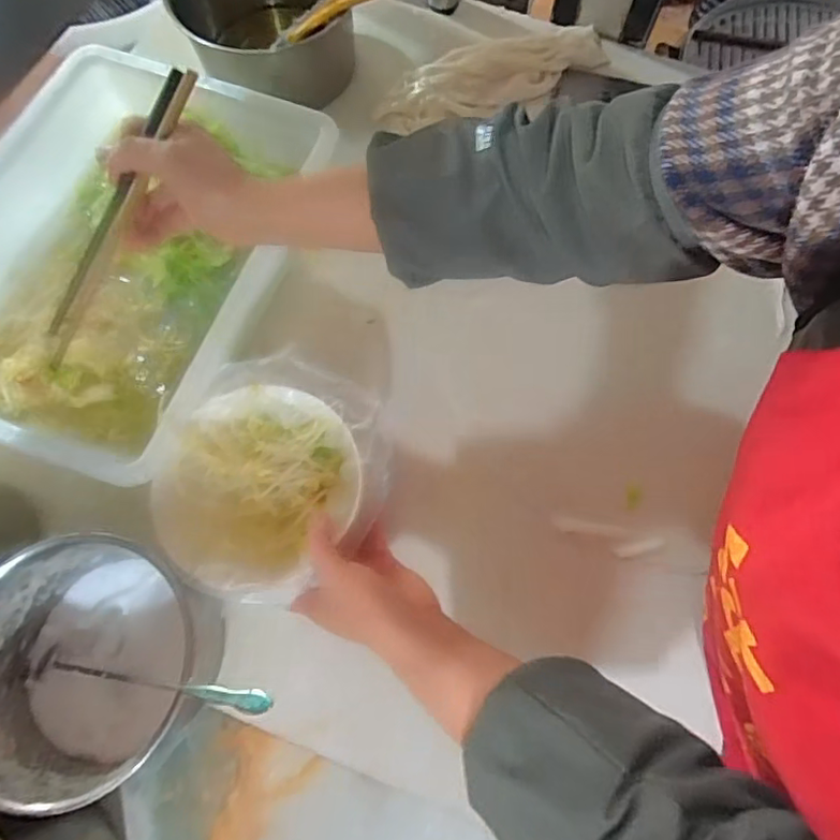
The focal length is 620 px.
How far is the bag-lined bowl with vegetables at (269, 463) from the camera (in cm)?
48.4
